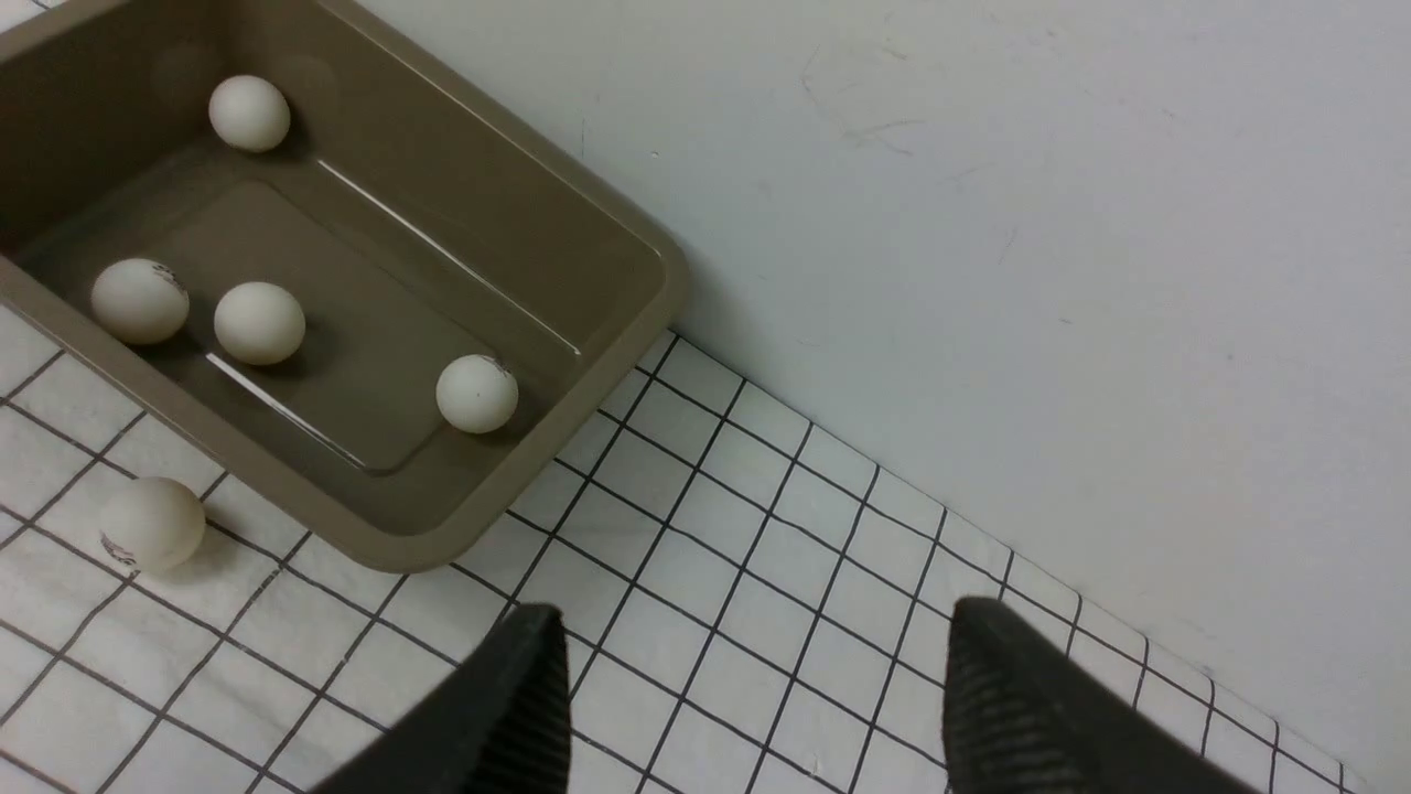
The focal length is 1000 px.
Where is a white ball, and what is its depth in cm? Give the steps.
Location: (257, 310)
Edge pixels: (259, 282), (259, 365)
Apparent size = 365 − 282 = 83 px
Physical size ≈ 4.0 cm
Depth = focal length × physical size ÷ apparent size = 1000 × 4.0 ÷ 83 = 48.2 cm
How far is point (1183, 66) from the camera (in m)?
0.367
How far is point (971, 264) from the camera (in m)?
0.469
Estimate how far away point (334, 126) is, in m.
0.552
